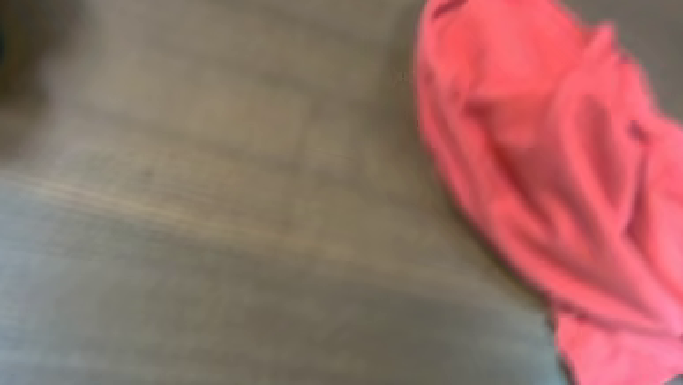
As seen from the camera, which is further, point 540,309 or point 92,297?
point 540,309

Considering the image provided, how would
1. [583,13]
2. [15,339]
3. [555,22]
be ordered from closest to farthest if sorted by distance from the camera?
[15,339]
[555,22]
[583,13]

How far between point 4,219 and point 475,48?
1.005 feet

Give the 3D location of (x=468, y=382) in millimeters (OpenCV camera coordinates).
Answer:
(73, 110, 321)

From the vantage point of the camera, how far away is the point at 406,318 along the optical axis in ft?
1.049

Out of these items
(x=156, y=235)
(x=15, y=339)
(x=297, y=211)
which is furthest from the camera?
(x=297, y=211)

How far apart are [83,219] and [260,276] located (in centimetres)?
8.8

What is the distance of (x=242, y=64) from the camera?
0.337 m

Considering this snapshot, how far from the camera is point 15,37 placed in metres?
0.291

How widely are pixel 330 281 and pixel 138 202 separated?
0.107 meters

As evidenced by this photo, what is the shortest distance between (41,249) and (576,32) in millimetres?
402

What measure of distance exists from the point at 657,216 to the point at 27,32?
1.346ft

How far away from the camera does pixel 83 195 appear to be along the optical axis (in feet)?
0.908

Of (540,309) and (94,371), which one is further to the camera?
(540,309)

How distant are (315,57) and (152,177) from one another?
12.7cm

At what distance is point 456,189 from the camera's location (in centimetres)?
36.1

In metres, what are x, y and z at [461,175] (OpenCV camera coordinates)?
(0.077, -0.010, 0.366)

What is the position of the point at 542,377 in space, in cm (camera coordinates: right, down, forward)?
(12.5, 11.4, 34.2)

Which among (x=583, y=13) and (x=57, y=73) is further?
(x=583, y=13)

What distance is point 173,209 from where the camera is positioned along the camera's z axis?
291 millimetres

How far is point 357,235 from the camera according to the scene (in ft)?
1.071

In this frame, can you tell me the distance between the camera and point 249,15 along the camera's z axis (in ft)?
1.149

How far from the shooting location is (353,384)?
29.5 centimetres
